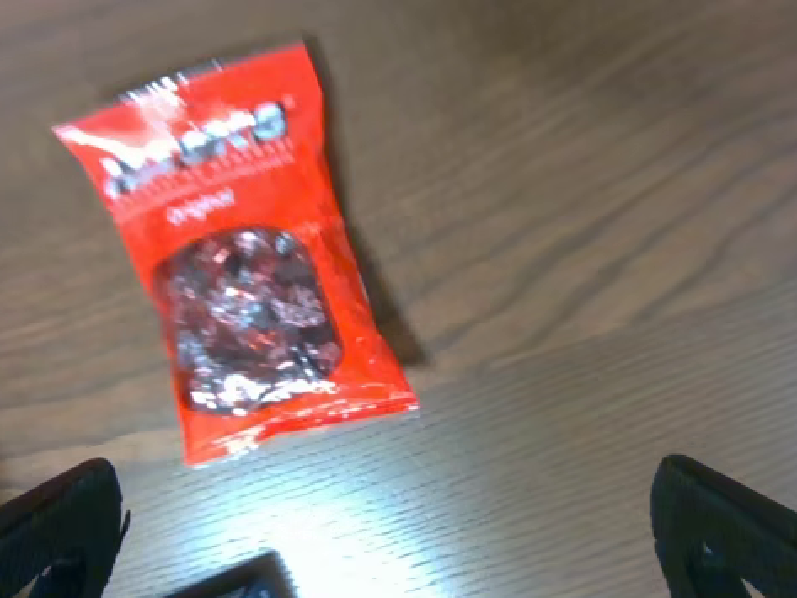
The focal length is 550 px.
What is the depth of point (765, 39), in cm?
23.3
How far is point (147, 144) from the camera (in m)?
0.241
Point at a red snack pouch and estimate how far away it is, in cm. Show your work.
Location: (201, 157)
Edge pixels: (177, 75), (287, 432)
Apparent size = sqrt((287 - 177)^2 + (432 - 75)^2) = 374 px
Real size ≈ 16.3 cm
Depth = focal length * real size / apparent size = 550 * 16.3 / 374 = 24.0 cm
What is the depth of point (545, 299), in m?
0.247
